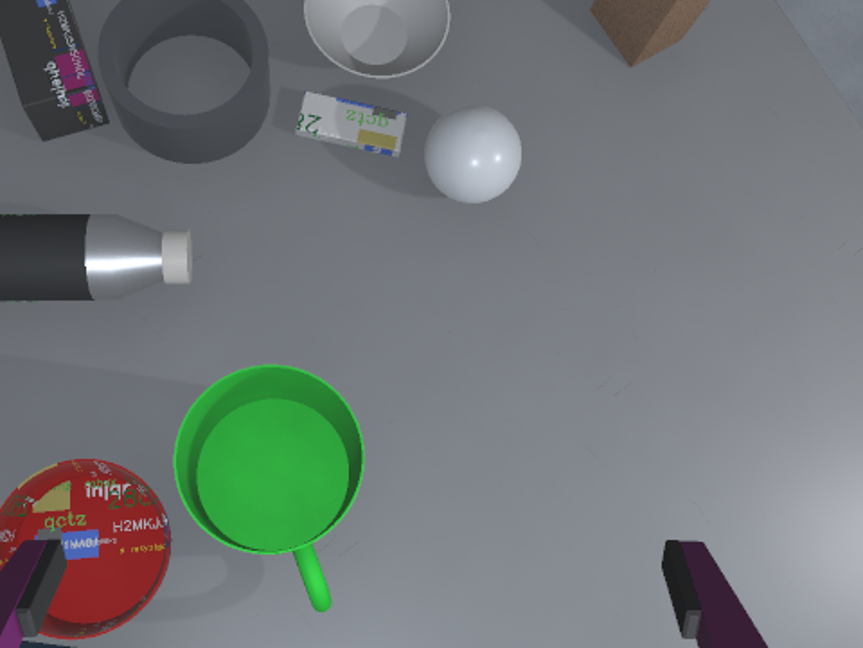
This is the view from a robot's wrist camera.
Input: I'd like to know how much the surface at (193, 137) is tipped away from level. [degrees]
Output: Roughly 89 degrees
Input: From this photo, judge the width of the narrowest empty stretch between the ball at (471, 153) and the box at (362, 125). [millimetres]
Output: Roughly 18 millimetres
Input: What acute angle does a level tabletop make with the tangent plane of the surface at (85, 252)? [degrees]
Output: Roughly 12 degrees
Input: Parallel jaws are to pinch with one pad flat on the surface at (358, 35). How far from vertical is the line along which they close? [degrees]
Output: Roughly 0 degrees
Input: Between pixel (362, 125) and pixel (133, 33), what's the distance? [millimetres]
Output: Roughly 141 millimetres
